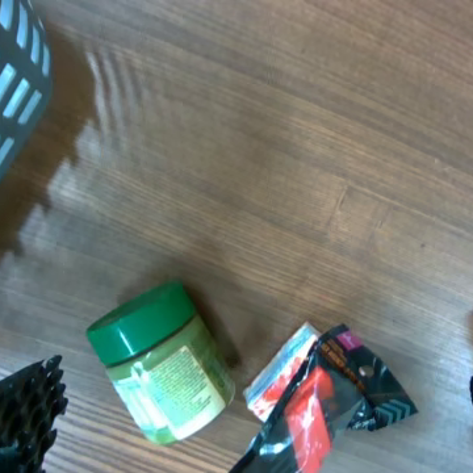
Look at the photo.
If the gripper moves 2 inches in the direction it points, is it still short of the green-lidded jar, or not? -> yes
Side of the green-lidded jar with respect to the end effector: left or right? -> left
